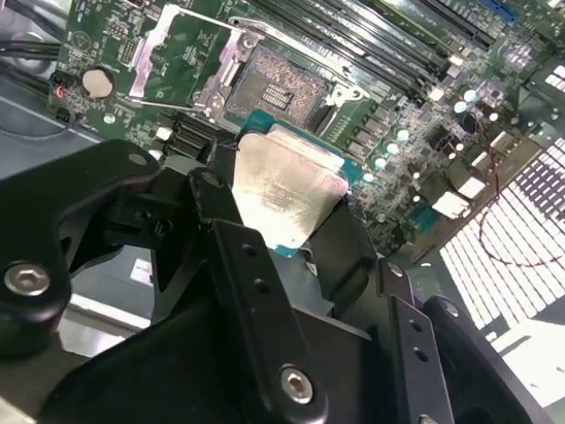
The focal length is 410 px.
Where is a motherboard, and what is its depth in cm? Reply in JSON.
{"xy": [395, 66], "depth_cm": 26.8}
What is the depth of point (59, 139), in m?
0.284
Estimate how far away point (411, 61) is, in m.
0.267
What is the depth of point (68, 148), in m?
0.283
